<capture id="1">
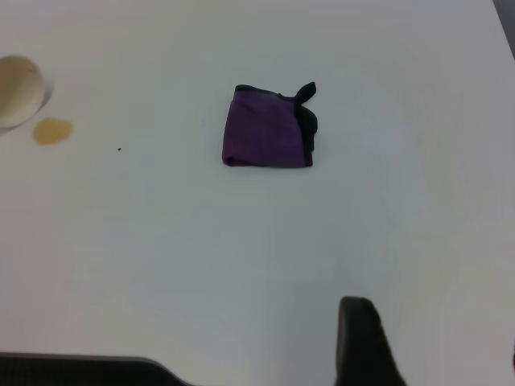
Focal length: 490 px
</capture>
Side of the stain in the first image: left.
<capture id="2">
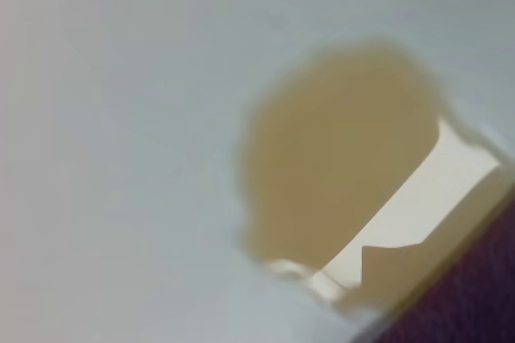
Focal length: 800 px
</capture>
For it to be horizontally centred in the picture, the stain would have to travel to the left.
